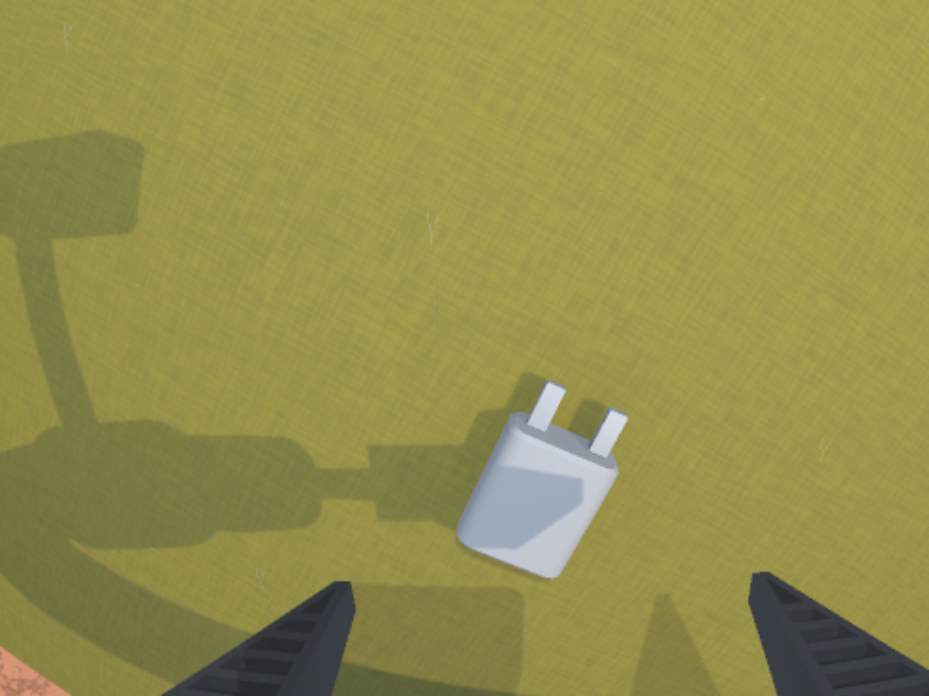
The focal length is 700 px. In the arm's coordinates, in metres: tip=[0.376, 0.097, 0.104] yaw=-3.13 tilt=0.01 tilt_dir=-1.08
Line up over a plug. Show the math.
Plug: pixel (540, 488)
Going straight down, the gripper lands at: (550, 479)
Gap right in the picture ~ -0.003 m
Gap up in the picture ~ -0.003 m
Picture right, in the arm's axes = (cos(yaw), sin(yaw)) = (cos(-3.13), sin(-3.13)) = (-1.000, -0.012)
Picture up, in the arm's axes = (-sin(yaw), cos(yaw)) = (0.012, -1.000)
Move = gap right * picture right + gap up * picture up = -0.003 * (-1.000, -0.012) + (-0.003) * (0.012, -1.000) = (0.003, 0.003) m
Goal = tip + move = (0.376, 0.097) + (0.003, 0.003) = (0.379, 0.100) m
Length of the move = sqrt(0.003**2 + 0.003**2) = 0.004 m
Lined up already (within 0.02 m)? 0.004 < 0.02, so yes
